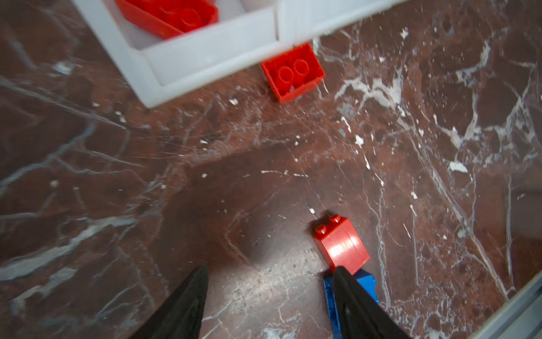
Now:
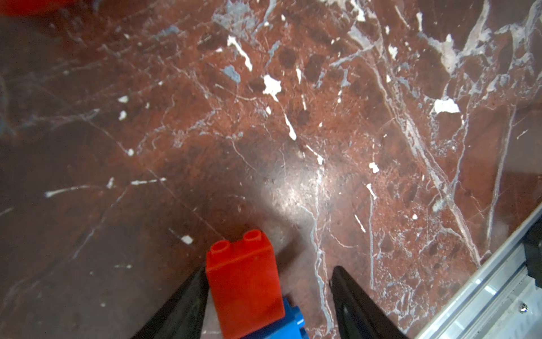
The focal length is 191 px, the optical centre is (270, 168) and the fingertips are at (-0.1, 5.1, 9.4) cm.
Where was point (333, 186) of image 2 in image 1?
[389, 200]
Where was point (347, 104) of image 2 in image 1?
[397, 155]
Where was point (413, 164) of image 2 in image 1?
[440, 199]
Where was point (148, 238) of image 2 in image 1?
[295, 205]
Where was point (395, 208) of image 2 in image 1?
[430, 226]
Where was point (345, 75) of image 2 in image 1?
[396, 140]
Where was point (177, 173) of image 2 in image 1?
[313, 174]
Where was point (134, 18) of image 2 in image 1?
[307, 106]
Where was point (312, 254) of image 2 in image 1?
[376, 242]
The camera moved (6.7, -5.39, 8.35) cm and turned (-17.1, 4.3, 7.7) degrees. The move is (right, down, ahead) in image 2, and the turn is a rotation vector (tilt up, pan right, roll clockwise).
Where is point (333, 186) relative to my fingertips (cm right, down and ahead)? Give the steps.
Match in image 1: (389, 200)
Lens distortion: small
Without the rotation = (389, 200) rotated by (17.1, -4.3, -7.7) degrees = (370, 128)
Disparity in y = 128 − 186 = -58 px
Pixels from centre = 128 − 168 = -40 px
Depth = (focal length × move down − pixels from centre × move ahead) / disparity = (191 × (-5.39) − (-40) × 8.35) / (-58) = (-1029.49 − (-334)) / (-58) = -695.49 / (-58) = 12.0 cm
Right of the camera = (x − centre x) × depth / focal length = (333 − 270) × 12.0 / 191 = 4.0 cm
Down from the camera = (y − centre y) × depth / focal length = (186 − 168) × 12.0 / 191 = 1.1 cm
Offset = (right, down, depth) − fingertips = (4.0, 1.1, 12.0) − (-0.1, 5.1, 9.4) = (4.1, -4.0, 2.6) cm
Between the fingers? no
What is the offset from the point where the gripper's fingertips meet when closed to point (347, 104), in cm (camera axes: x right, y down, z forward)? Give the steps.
Match in image 1: (397, 155)
Lens distortion: small
Without the rotation = (397, 155) rotated by (17.1, -4.3, -7.7) degrees = (380, 80)
Disparity in x = 380 − 347 = 33 px
Pixels from centre = 380 − 270 = 110 px
Depth = (focal length × move right − pixels from centre × move ahead) / disparity = (191 × 6.7 − 110 × 8.35) / 33 = (1279.7 − 918.5) / 33 = 361.2 / 33 = 10.9 cm
Right of the camera ≈ 4.4 cm
Down from the camera ≈ -3.4 cm
Offset = (right, down, depth) − fingertips = (4.4, -3.4, 10.9) − (-0.1, 5.1, 9.4) = (4.5, -8.5, 1.5) cm
Between the fingers? no
